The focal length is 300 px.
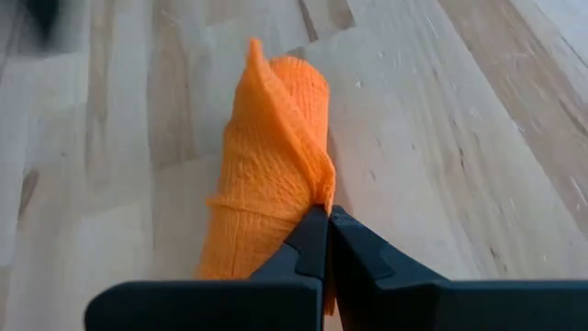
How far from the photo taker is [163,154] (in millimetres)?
163

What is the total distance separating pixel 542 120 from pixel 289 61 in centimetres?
11.1

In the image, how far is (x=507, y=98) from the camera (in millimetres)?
131

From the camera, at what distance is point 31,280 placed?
6.07 inches

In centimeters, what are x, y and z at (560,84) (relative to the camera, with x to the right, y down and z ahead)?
(11.3, -3.6, 12.8)

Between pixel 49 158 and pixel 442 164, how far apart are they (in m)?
0.22

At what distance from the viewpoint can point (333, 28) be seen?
16.6 centimetres

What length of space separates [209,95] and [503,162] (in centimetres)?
15.0

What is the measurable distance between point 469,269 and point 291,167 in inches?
3.06

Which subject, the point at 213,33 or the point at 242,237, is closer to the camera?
the point at 242,237

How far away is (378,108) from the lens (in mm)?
144

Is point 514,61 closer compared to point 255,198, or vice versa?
point 255,198

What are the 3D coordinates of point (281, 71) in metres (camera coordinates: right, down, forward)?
(-0.008, -0.042, 0.130)

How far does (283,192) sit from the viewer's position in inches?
4.25

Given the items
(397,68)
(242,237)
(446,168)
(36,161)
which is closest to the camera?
(242,237)

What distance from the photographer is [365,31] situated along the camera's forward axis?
161mm

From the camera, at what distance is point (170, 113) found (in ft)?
0.56

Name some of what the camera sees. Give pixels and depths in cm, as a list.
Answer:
- orange bandage (275, 175): 11.0 cm
